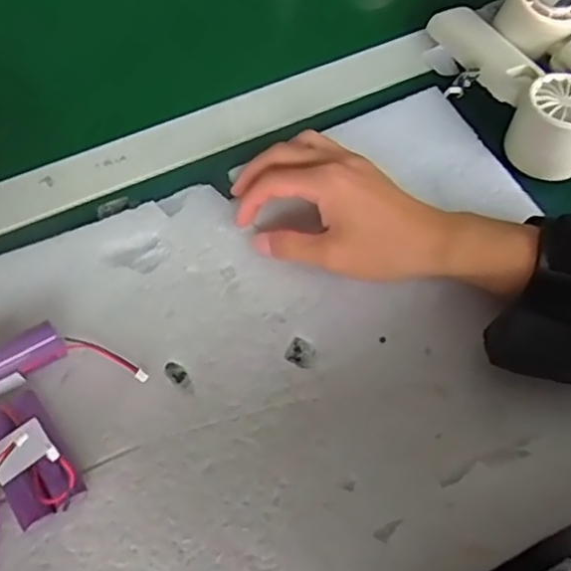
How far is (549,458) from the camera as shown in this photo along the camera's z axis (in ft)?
1.270

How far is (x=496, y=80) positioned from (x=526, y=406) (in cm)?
23.1

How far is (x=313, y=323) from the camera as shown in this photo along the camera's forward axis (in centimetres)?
41.1

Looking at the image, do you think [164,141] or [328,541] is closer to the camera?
[328,541]

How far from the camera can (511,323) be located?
38.1cm

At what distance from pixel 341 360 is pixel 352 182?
10.7 centimetres

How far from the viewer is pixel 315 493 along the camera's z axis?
373mm

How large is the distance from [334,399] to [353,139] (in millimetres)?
189

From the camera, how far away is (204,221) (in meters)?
0.431

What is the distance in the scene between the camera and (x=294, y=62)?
683 millimetres

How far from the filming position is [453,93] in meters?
0.481

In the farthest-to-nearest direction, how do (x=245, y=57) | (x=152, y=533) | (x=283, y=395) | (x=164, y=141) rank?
(x=245, y=57)
(x=164, y=141)
(x=283, y=395)
(x=152, y=533)

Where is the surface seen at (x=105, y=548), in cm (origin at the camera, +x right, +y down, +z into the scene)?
(-9.4, 13.4, 35.1)

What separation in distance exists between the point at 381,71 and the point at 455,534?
33.1 cm

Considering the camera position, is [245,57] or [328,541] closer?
[328,541]

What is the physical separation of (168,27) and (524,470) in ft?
1.836

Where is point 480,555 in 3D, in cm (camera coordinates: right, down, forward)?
(9.8, 13.5, 36.4)

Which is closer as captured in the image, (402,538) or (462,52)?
(402,538)

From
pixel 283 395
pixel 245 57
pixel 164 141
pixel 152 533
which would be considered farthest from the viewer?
pixel 245 57

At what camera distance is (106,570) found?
13.72 inches

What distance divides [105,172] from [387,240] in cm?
20.8

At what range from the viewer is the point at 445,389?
1.299 ft

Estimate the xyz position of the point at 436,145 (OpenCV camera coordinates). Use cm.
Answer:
(10.9, -10.3, 47.4)
